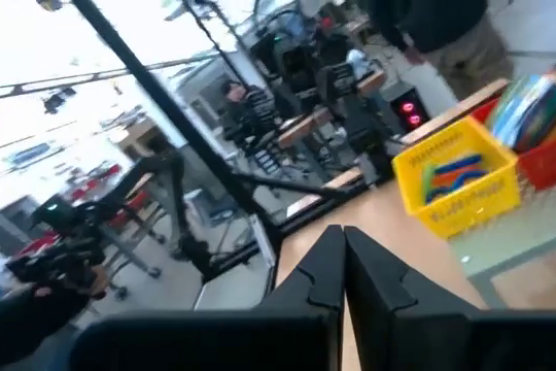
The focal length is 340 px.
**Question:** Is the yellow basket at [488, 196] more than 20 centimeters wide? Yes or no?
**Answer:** no

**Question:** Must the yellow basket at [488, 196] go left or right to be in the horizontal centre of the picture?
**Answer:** left

